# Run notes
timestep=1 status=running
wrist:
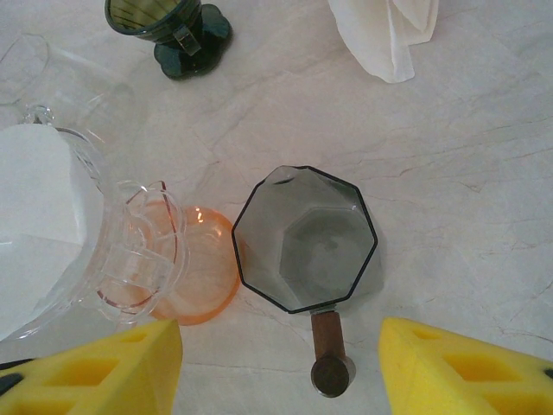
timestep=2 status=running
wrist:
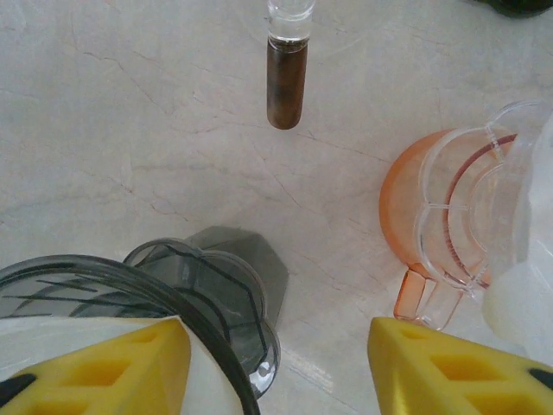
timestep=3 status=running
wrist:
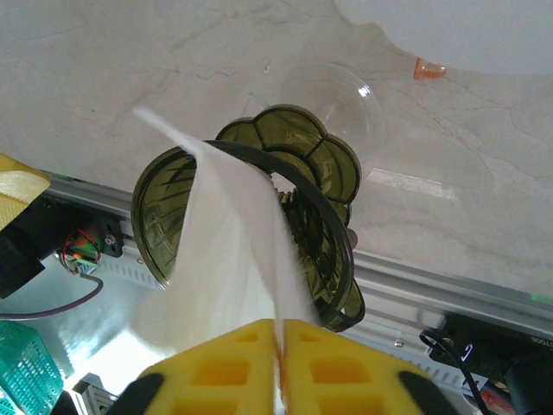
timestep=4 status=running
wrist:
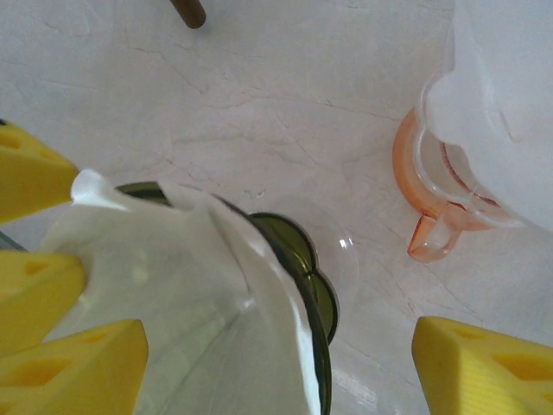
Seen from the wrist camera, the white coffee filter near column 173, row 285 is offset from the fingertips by 3.8 cm left.
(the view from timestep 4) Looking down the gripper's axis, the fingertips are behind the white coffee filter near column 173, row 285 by 3.1 cm.
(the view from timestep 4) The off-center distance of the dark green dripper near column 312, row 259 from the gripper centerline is 1.7 cm right.
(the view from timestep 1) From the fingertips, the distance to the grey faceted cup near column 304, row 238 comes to 10.6 cm.
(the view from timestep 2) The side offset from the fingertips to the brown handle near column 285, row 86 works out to 0.5 cm right.
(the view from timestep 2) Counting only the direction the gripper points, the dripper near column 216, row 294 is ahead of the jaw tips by 5.8 cm.
